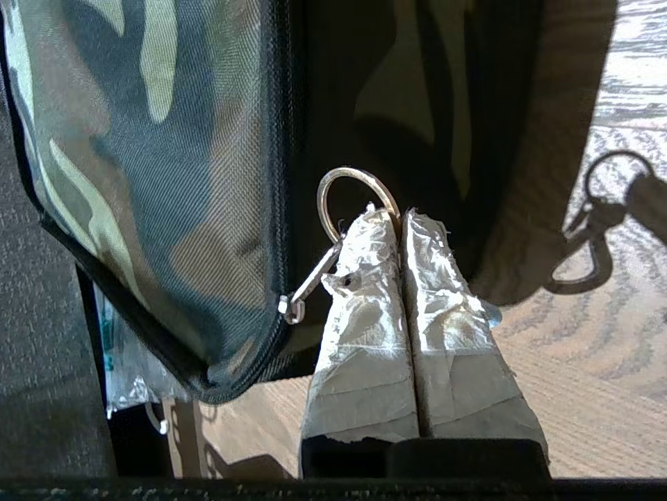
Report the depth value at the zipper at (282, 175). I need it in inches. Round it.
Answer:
The zipper at (282, 175) has a depth from the camera of 6 in.
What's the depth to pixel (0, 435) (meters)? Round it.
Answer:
In this image, the depth of pixel (0, 435) is roughly 0.70 m.
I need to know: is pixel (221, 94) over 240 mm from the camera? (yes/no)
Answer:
No
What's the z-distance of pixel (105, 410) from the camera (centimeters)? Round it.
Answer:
The camera is separated from pixel (105, 410) by 81 cm.
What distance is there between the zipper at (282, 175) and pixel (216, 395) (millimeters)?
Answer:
The segment joining the zipper at (282, 175) and pixel (216, 395) has a length of 96 mm.
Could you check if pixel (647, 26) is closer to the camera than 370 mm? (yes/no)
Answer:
Yes
